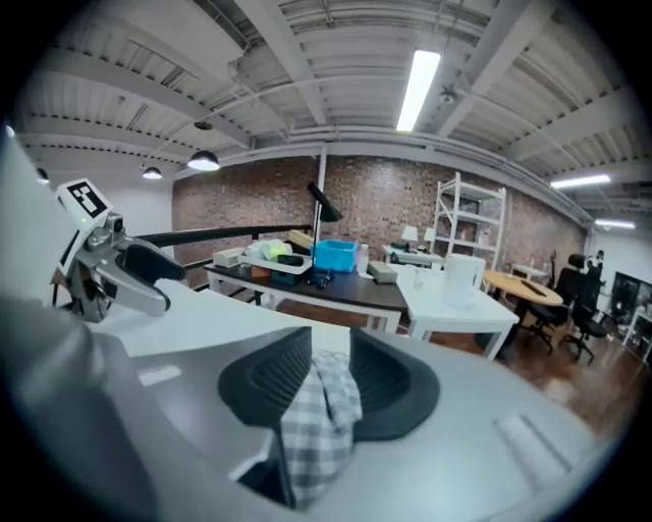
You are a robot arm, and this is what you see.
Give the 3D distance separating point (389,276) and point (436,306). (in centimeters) 30.3
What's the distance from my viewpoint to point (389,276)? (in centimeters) 83.4
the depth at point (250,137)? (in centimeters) 284.6
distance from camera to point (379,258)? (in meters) 2.762
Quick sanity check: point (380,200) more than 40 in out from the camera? yes
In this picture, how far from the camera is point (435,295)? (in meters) 0.690
